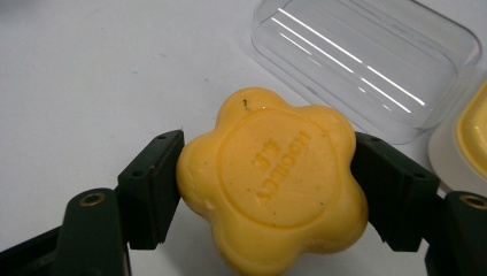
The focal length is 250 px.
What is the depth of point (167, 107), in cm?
15.3
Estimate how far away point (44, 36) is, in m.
0.18
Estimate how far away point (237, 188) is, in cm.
7.0
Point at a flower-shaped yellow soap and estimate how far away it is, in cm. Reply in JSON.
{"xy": [265, 181], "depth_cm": 7.1}
